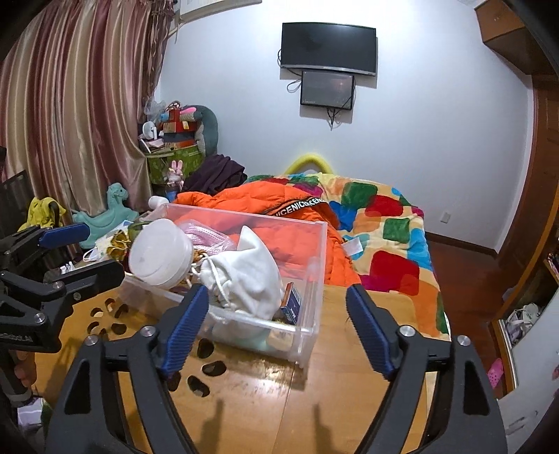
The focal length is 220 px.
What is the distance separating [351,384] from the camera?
0.566ft

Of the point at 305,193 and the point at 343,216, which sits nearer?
the point at 305,193

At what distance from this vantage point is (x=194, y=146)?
169.6 cm

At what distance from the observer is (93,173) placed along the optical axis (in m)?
1.292

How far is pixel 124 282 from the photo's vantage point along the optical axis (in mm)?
185

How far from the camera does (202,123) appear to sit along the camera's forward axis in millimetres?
1671

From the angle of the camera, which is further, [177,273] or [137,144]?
[137,144]

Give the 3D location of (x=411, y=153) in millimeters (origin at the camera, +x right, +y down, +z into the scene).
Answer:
(1089, -624, 1396)

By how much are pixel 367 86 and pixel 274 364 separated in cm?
177.5

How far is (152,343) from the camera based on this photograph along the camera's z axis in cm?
6.5

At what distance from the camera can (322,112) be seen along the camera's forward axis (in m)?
1.484

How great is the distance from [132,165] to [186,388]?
2.005 m

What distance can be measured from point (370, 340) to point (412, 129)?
1.804 metres

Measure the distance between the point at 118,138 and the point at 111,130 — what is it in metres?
0.105

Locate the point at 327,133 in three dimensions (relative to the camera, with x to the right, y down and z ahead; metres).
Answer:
(0.413, -0.785, 1.559)

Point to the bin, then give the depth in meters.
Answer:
(316, 276), 0.204 meters

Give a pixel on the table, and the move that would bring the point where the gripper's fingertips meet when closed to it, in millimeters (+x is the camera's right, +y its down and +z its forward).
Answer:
(266, 388), offset (-10, 116, 41)

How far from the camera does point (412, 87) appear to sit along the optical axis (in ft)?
3.666

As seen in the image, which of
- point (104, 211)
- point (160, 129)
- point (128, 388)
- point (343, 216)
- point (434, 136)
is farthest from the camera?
point (160, 129)
